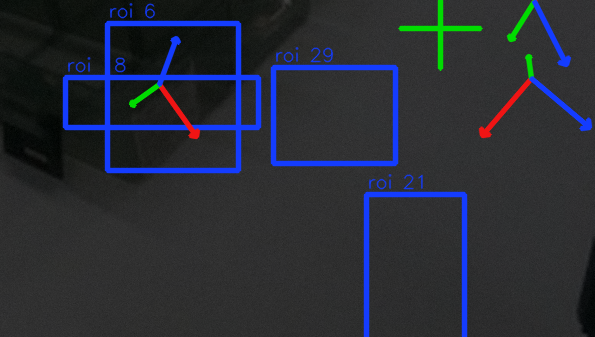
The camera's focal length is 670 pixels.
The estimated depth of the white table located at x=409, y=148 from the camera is 0.25 m.
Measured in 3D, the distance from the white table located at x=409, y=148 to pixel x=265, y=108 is 0.06 m.
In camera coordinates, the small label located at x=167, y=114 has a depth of 0.23 m.
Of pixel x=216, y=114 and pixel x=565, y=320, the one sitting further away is pixel x=216, y=114.
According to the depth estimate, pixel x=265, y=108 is 0.26 m from the camera.
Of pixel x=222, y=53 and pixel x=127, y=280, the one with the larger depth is pixel x=222, y=53.
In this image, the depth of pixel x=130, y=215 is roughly 0.22 m.
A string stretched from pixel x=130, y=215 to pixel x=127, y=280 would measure 0.03 m.
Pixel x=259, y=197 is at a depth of 0.23 m.
